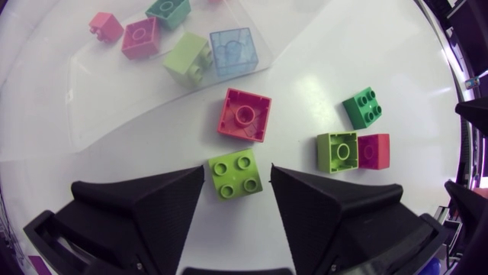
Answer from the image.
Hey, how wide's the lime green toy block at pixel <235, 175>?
0.031 metres.

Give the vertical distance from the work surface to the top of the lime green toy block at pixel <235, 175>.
0.022 metres.

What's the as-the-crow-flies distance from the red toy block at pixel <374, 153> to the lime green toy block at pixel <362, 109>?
0.042 metres.

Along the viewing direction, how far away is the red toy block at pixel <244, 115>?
0.124 metres.

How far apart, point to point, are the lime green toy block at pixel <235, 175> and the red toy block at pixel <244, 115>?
0.042 metres.

